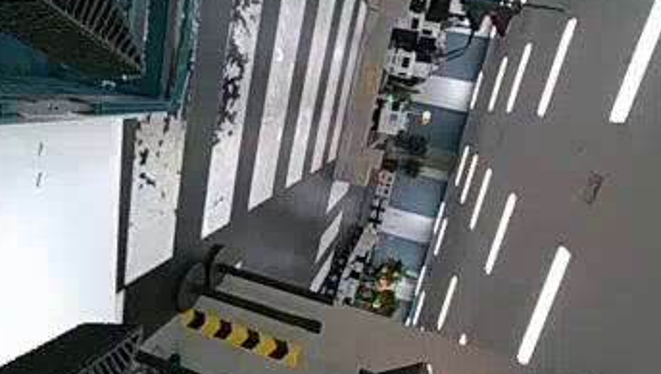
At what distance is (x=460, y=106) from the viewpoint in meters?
14.162

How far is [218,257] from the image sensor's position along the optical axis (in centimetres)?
291.8

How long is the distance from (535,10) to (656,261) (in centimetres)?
700.2

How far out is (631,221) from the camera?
3006 millimetres

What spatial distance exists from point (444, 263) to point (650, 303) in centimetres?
788.4

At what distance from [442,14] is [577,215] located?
6.758 m

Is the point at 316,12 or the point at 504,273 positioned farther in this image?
the point at 504,273

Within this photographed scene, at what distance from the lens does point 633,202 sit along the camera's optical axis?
3.057 m

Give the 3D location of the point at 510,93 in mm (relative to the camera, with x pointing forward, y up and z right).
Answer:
(8413, 1834, 3483)

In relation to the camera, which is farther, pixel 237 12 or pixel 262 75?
pixel 262 75

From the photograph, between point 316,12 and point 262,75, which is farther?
point 316,12

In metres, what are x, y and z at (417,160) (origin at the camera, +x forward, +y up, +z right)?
(14.447, 0.907, 2.937)

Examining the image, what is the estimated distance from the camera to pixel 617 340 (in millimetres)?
2749

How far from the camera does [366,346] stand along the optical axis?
2731mm

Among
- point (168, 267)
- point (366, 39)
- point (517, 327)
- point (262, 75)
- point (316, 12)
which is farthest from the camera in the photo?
point (366, 39)

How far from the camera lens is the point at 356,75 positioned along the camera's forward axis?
6.574 m

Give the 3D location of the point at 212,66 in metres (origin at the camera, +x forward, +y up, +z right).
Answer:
(2.249, 0.661, -0.647)

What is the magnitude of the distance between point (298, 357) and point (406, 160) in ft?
40.909

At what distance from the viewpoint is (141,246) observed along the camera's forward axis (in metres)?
1.999

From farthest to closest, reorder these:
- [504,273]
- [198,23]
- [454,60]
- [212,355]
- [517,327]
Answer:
[454,60]
[504,273]
[517,327]
[212,355]
[198,23]

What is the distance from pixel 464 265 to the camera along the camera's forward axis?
8.105 meters

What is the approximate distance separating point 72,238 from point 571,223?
4.280 m

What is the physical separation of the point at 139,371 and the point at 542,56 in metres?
6.968
